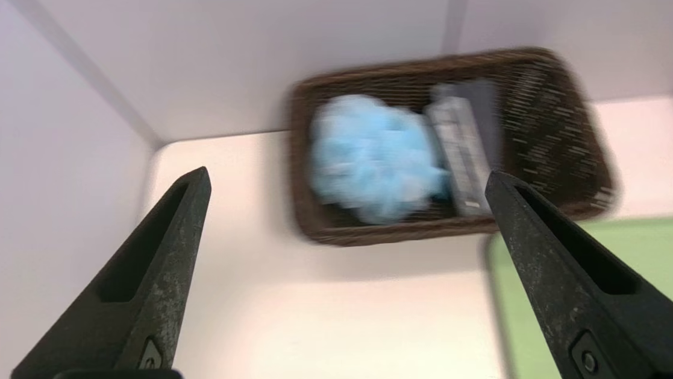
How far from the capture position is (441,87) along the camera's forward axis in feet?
1.438

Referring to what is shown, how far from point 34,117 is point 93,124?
3.12 inches

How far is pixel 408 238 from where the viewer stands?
363 mm

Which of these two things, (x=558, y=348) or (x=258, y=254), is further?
(x=258, y=254)

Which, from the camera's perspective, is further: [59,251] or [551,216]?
[59,251]

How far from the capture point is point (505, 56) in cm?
42.5

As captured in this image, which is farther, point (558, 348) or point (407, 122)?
point (407, 122)

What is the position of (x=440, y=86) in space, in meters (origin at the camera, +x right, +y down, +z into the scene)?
(0.116, -0.114, 0.438)

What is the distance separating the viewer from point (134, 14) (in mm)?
376

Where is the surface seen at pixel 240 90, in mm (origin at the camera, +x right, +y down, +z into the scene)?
(-119, -122, 475)

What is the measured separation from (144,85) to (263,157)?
0.560 ft

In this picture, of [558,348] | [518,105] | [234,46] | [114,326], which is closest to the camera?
[114,326]

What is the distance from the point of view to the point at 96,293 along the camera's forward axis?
7.4 centimetres

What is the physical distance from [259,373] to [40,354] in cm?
38.0

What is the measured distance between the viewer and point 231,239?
48.1 cm

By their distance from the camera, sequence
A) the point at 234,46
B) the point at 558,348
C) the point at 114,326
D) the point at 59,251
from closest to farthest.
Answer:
the point at 114,326 → the point at 558,348 → the point at 59,251 → the point at 234,46

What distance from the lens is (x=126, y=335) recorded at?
65mm

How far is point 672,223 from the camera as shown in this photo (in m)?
0.421

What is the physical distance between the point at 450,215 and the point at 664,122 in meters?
0.294

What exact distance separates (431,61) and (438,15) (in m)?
0.052

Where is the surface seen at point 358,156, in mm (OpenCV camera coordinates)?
(20, -31, 368)

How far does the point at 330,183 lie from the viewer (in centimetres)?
38.6

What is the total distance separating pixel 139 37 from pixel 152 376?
430mm
